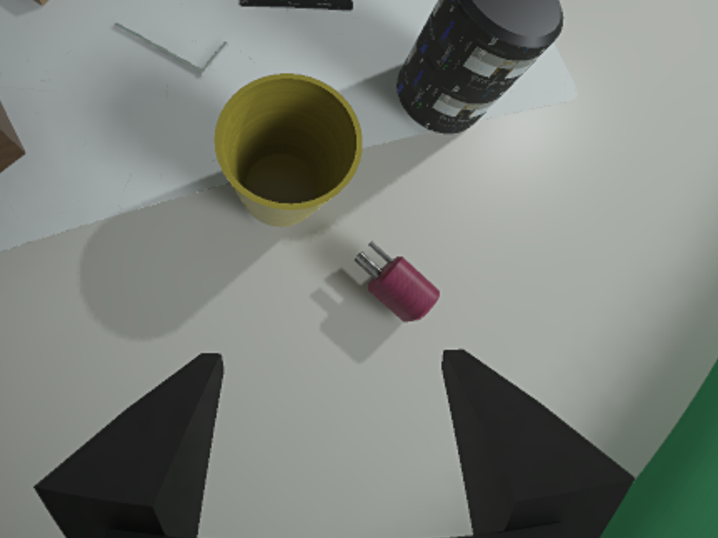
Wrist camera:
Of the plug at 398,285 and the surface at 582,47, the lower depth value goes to the plug at 398,285.
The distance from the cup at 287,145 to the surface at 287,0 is 12.6cm.
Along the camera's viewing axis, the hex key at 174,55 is 30.3cm out.
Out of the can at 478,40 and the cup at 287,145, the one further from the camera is the cup.
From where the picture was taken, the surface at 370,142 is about 32.6cm away.
